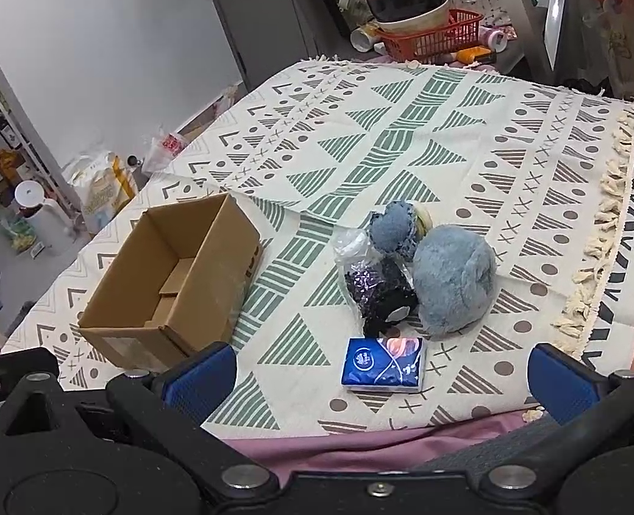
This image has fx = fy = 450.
Estimate the real-world distance between the blue tissue pack at [384, 364] and the fluffy blue-grey toy at [453, 282].
Approximately 9.6 cm.

Estimate the real-world distance between the spot at pixel [327, 258] and the spot at pixel [369, 491].
Approximately 48.2 cm.

Estimate the real-world distance between the spot at pixel [559, 452] and the spot at pixel [504, 379].
Approximately 33.5 cm.

Estimate the real-world distance between the spot at pixel [447, 172] and the spot at pixel [452, 250].
Approximately 21.1 cm.

Let me know the depth of the fluffy blue-grey toy at [453, 282].
Approximately 37.6 cm.

